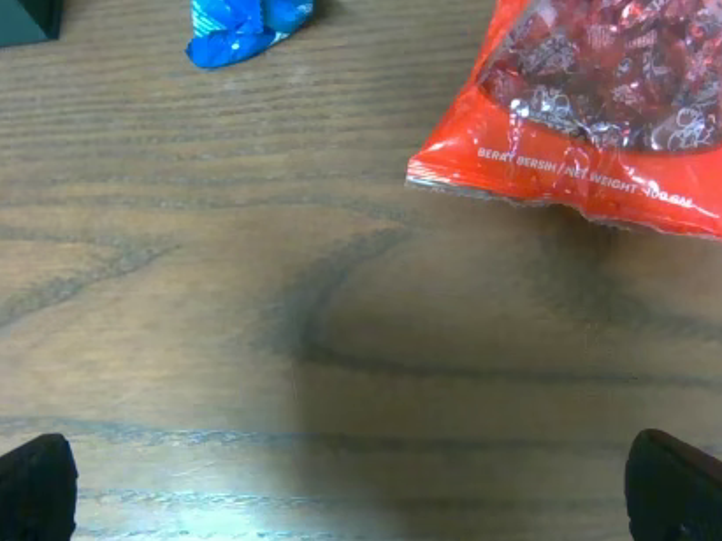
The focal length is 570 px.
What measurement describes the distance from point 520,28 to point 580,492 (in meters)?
0.143

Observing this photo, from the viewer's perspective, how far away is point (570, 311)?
182 mm

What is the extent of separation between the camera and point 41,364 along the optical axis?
0.606 ft

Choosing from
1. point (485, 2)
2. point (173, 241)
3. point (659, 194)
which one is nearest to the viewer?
point (659, 194)

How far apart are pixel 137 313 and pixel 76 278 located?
0.087ft

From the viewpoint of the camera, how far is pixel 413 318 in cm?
18.4

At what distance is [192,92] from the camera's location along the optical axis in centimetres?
21.3

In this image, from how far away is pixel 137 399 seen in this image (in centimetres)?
18.0

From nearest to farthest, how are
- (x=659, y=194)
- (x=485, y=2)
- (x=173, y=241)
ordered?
(x=659, y=194), (x=173, y=241), (x=485, y=2)

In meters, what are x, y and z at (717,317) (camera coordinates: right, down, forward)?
(0.111, 0.015, 0.180)

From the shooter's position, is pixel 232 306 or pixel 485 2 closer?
pixel 232 306

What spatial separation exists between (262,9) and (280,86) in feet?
0.089

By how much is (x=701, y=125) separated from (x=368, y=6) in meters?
0.125

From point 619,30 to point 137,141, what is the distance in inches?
6.56

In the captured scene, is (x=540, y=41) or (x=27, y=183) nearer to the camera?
(x=540, y=41)

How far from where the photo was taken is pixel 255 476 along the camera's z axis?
0.172 m

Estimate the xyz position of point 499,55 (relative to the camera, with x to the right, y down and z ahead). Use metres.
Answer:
(0.044, -0.068, 0.182)

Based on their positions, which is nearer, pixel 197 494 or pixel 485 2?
pixel 197 494

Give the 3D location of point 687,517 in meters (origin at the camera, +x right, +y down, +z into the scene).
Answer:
(0.045, 0.034, 0.080)

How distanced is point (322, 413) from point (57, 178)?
13.0 cm

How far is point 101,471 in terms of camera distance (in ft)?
0.571

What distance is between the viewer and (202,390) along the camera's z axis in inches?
7.08

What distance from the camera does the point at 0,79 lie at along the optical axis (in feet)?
0.716
